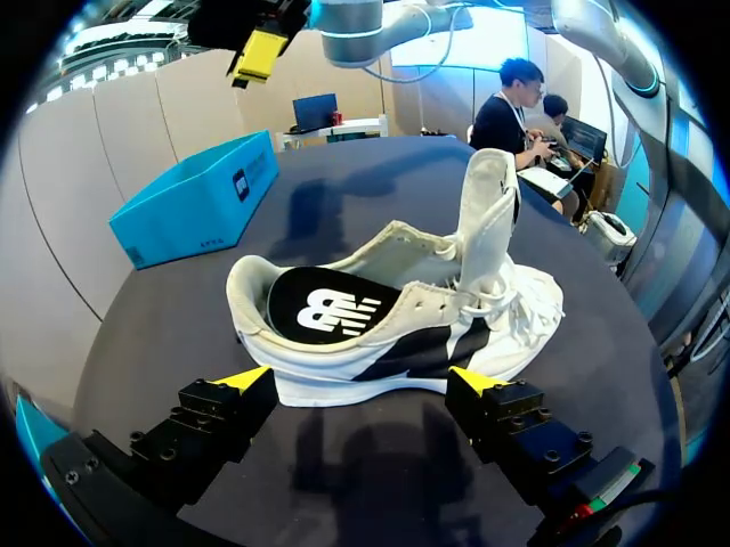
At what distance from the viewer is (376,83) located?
5.301ft

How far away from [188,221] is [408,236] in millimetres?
365

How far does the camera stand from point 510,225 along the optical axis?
0.316 feet

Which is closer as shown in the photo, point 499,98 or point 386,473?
point 386,473

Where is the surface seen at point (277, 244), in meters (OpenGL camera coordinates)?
(-0.131, 0.054, -0.356)

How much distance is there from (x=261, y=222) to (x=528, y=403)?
1.491ft

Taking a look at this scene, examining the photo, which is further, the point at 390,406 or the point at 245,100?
the point at 245,100

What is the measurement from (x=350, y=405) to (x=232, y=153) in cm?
43.3

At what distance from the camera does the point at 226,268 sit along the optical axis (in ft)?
1.08

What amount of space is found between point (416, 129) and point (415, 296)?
2.14 meters

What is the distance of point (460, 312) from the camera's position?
133 mm

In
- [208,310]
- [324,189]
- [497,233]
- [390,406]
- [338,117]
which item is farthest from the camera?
[338,117]

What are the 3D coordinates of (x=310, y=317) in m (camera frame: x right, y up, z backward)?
(-0.033, -0.025, -0.153)

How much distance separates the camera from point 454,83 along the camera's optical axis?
1.42 meters

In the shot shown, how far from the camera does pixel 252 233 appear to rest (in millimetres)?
392

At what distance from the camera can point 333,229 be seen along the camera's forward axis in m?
0.37

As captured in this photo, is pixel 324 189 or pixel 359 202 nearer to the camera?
pixel 359 202

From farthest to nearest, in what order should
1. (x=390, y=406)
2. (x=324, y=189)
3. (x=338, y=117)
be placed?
(x=338, y=117)
(x=324, y=189)
(x=390, y=406)

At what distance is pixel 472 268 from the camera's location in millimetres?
113

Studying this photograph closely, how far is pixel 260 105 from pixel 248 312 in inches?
105.26

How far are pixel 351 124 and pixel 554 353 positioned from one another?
1.80m

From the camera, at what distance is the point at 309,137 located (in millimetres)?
1466

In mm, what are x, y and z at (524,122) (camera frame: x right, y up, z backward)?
(893, 867, -893)
